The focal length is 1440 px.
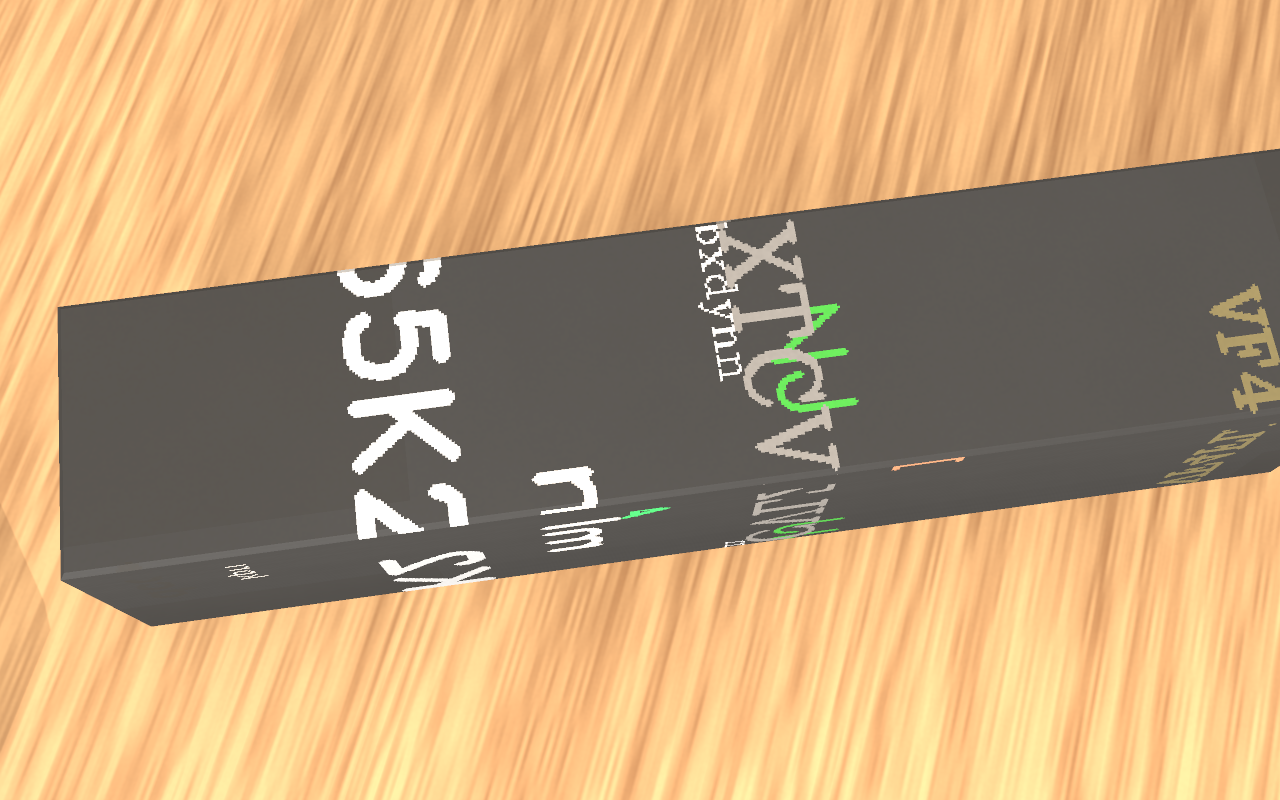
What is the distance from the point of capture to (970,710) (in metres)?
0.236

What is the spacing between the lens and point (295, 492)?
0.207 m

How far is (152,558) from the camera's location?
204mm

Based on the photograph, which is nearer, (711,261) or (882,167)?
(711,261)

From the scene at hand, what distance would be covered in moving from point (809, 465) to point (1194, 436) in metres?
0.060

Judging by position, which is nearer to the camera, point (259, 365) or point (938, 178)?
point (259, 365)

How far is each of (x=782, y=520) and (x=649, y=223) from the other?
0.065 meters

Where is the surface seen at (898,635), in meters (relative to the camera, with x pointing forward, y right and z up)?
(0.240, 0.043, -0.039)

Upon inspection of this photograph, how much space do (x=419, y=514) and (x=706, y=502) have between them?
0.042 m

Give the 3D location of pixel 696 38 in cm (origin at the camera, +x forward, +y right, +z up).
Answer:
(27.7, 1.1, 6.9)

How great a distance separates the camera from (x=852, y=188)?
0.266 m

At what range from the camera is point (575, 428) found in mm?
209

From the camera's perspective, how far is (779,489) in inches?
8.33

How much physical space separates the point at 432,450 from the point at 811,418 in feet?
0.181

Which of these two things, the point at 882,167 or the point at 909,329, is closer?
the point at 909,329

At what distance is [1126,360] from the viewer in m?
0.212

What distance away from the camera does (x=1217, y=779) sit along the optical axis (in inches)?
9.16
